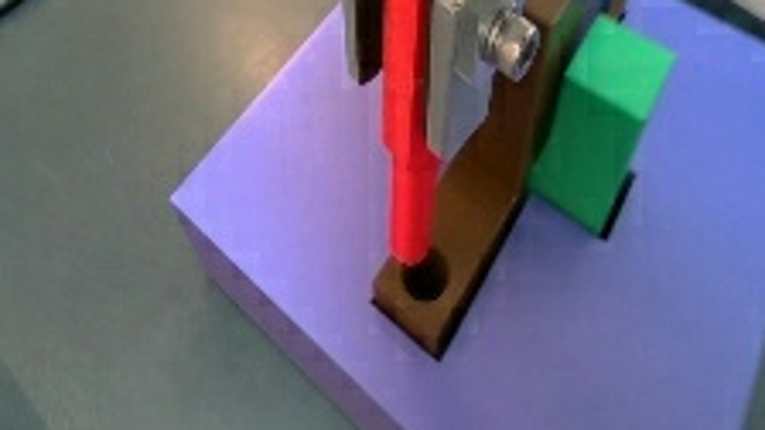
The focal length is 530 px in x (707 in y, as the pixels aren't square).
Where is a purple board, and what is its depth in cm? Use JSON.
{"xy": [582, 421], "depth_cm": 19.3}
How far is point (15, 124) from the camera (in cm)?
33.5
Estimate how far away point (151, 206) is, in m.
0.305
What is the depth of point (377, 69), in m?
0.158
